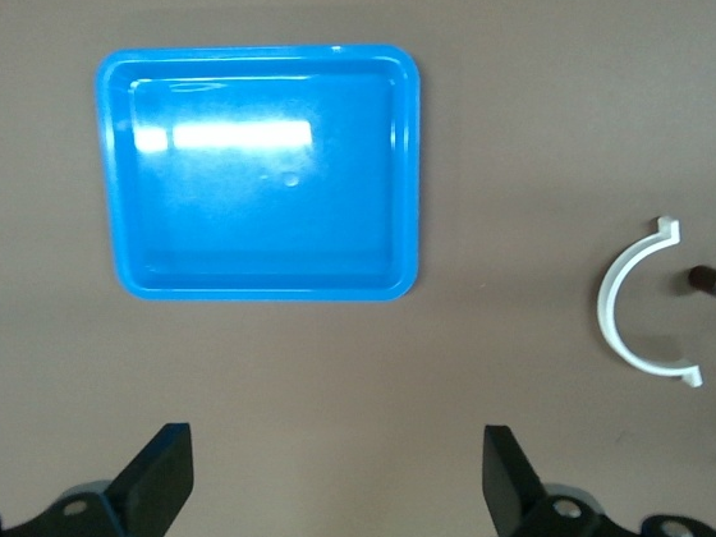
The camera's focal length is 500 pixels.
- the blue tray z distance from camera: 54 cm
- the blue tray width estimate: 34 cm
